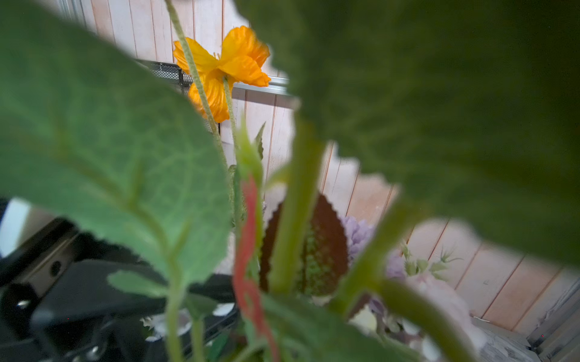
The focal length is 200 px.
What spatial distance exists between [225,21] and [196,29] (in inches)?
3.05

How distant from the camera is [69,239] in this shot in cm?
9.4

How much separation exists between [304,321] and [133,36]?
2.337ft

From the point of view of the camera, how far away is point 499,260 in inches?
15.73

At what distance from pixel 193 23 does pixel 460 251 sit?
0.75 metres

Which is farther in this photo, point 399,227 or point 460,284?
point 460,284

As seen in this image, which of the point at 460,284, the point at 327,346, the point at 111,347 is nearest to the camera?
the point at 327,346

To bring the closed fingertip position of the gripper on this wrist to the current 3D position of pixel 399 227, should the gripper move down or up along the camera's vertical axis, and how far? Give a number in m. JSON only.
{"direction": "up", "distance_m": 0.037}

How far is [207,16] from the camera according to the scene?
44.9cm

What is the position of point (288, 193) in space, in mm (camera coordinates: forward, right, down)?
(59, 4, 4)

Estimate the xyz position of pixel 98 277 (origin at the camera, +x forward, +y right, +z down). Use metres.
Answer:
(0.073, -0.064, 0.034)

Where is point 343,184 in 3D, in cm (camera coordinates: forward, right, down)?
(46.4, 15.5, 1.4)

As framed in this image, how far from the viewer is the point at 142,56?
53.6 cm

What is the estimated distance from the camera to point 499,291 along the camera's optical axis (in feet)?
1.36

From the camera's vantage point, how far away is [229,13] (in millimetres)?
431

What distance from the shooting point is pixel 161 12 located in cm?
48.0

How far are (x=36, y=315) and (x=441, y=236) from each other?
562 mm

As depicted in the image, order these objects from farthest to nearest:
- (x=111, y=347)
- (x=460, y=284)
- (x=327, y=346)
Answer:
(x=460, y=284), (x=111, y=347), (x=327, y=346)

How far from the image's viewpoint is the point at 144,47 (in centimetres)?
52.6

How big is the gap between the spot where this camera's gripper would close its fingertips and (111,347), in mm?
66

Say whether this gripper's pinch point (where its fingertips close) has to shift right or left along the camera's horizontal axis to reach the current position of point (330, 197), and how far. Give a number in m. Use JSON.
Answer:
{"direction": "right", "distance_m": 0.131}

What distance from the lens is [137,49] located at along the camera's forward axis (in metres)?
0.53

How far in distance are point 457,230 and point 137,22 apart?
0.86 meters

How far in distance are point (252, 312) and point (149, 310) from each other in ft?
0.13

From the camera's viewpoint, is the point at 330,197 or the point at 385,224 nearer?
the point at 385,224

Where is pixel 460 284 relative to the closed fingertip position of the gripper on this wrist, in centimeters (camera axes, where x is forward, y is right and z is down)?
(34.5, 40.4, 16.8)
